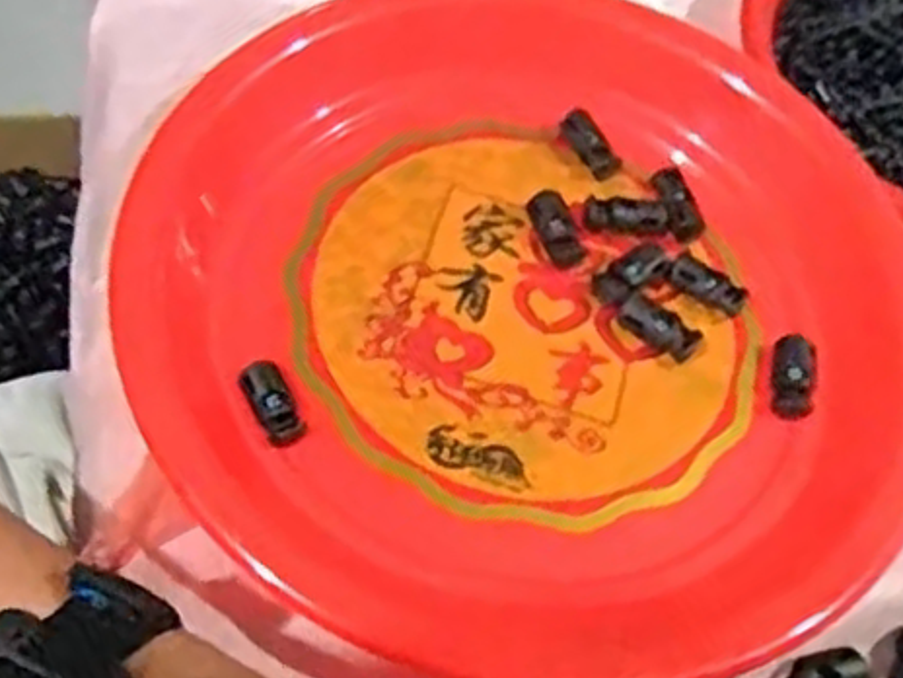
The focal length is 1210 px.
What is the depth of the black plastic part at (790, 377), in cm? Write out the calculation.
Opposite edges: (793, 334), (793, 420)
Actual span ≈ 2.9 cm
Span in pixels = 420 − 334 = 86 px
Distance = focal length × actual span / span in pixels = 1210 × 2.9 / 86 = 40.8 cm
